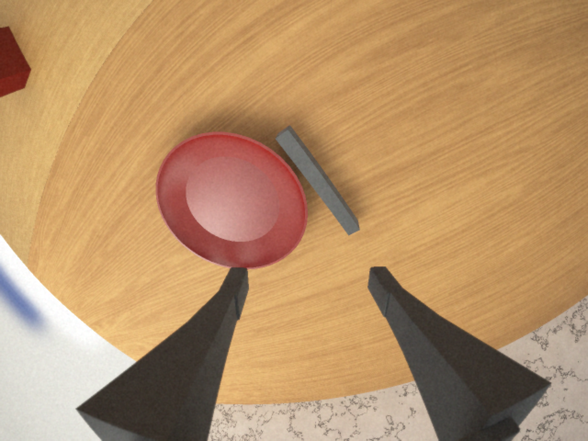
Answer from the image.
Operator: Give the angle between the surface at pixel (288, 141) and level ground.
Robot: 1 deg
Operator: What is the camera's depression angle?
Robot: 55 deg
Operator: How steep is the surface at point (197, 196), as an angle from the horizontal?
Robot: 0 deg
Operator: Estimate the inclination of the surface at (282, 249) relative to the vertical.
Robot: 54 deg
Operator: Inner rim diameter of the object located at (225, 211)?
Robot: 158 millimeters
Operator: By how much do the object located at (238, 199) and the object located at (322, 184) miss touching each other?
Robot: 5 millimeters
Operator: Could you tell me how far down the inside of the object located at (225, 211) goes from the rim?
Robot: 16 millimeters
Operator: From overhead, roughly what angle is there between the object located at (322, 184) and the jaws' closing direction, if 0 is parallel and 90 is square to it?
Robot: 53 deg
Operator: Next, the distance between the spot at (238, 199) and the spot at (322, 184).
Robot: 89 millimeters
